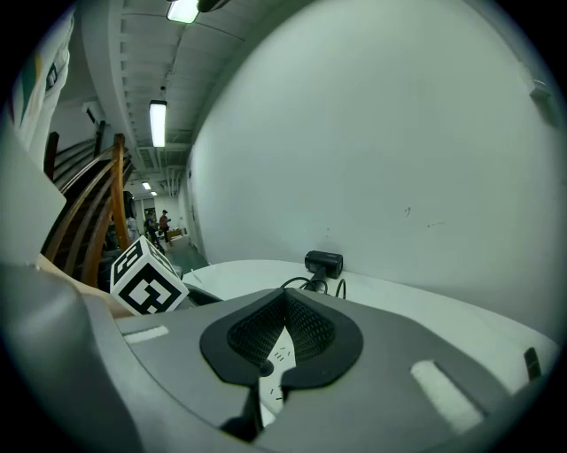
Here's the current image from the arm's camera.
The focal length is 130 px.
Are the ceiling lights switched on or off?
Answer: The ceiling lights are switched on.
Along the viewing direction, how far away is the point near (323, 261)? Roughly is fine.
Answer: 402 millimeters
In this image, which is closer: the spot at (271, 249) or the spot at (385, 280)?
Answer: the spot at (385, 280)
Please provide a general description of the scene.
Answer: A grey gripper with dark, textured fingers extends over a white surface beside a plain, pale wall. A small black device with a cable rests near the wall, and a cube bearing black-and-white square patterns appears on the left. Behind the cube are brown wooden slats and a long room with ceiling lights, where people are visible in the distance.
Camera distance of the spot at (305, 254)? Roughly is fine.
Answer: 543 millimeters
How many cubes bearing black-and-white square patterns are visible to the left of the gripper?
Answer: One cube
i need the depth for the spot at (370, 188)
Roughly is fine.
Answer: 330 millimeters
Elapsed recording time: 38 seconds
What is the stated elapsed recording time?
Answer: 38 seconds
